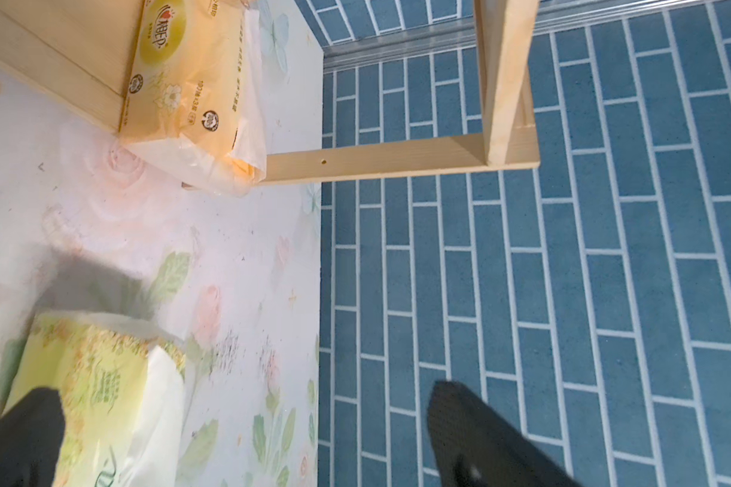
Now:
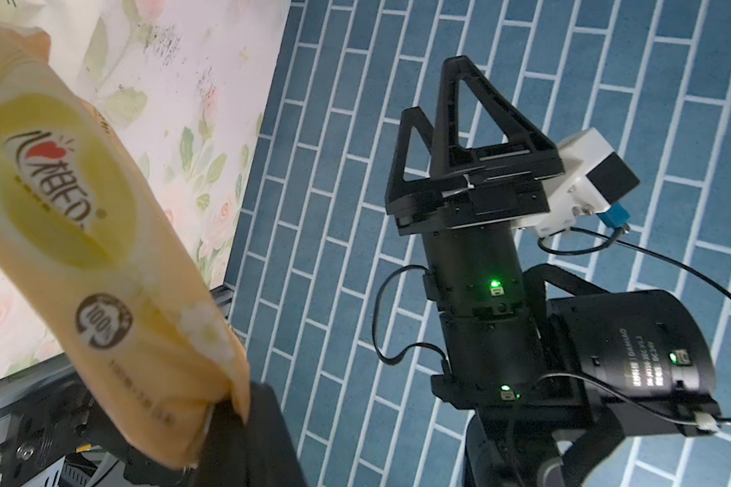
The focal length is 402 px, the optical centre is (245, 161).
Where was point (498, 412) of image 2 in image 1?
out of view
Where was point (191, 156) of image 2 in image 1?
[264, 442]
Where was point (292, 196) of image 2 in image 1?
[369, 419]
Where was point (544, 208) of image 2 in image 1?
out of view
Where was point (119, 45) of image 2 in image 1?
[187, 394]
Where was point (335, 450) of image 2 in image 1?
out of view
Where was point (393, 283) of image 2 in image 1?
out of view
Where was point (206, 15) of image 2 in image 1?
[255, 293]
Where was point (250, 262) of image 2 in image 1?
out of view
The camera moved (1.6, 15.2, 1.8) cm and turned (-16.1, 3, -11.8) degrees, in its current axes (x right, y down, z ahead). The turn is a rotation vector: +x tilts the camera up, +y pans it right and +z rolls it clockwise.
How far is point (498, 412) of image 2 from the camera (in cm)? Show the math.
Match in image 1: out of view, so can't triangulate
Depth by eye ≈ 24.6 cm
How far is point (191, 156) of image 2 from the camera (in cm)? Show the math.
Match in image 1: (264, 442)
Lens distortion: small, but non-square pixels can throw off triangulation
Depth by eye ≈ 47.1 cm
